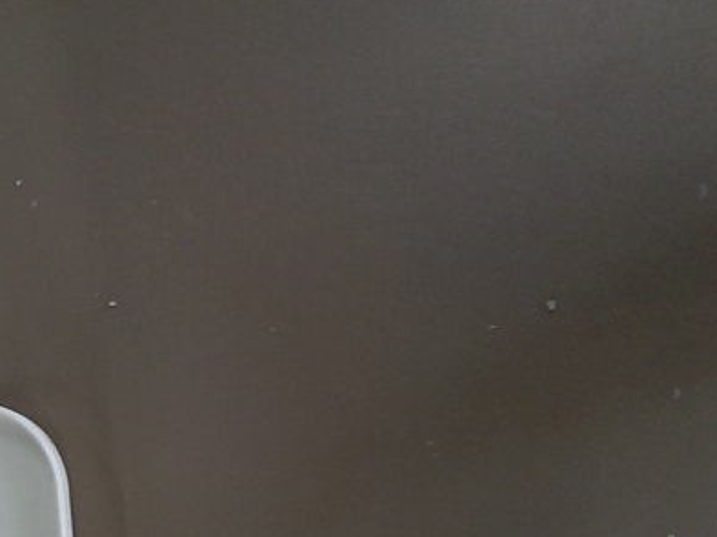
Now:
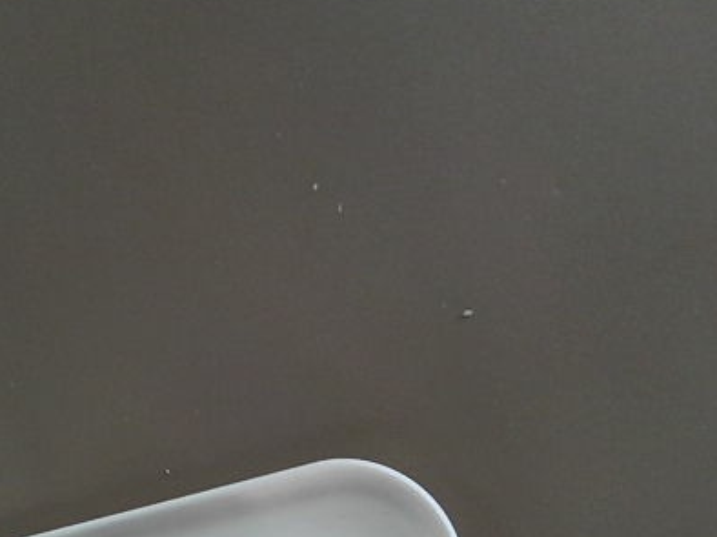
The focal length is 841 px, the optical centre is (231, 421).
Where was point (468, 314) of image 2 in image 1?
[113, 304]
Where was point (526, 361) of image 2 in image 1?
[147, 349]
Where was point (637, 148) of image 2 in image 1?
[249, 192]
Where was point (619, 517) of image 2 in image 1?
[195, 485]
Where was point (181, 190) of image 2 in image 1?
out of view
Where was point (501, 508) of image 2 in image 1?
[112, 465]
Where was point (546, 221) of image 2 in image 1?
[177, 239]
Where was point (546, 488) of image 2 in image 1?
[147, 454]
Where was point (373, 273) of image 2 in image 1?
[48, 260]
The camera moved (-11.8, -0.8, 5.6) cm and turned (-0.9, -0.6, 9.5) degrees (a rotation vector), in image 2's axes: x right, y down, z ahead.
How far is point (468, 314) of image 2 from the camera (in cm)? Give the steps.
In image 1: (113, 304)
Lens distortion: small
Corrected for the turn = (113, 304) rotated by (0.9, 0.6, -9.5) degrees = (103, 311)
Shift in x = 103 - 468 = -365 px
Pixels from centre = 103 - 231 = -128 px
Depth = (focal length * move right - pixels from centre * move ahead) / shift = (841 * (-11.8) - (-128) * 5.6) / (-365) = (-9923.8 - (-716.8)) / (-365) = -9207 / (-365) = 25.2 cm
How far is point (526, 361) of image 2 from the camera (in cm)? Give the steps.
In image 1: (147, 349)
Lens distortion: small
Corrected for the turn = (147, 349) rotated by (0.9, 0.6, -9.5) degrees = (144, 350)
Shift in x = 144 - 526 = -382 px
Pixels from centre = 144 - 231 = -87 px
Depth = (focal length * move right - pixels from centre * move ahead) / shift = (841 * (-11.8) - (-87) * 5.6) / (-382) = (-9923.8 - (-487.2)) / (-382) = -9436.6 / (-382) = 24.7 cm
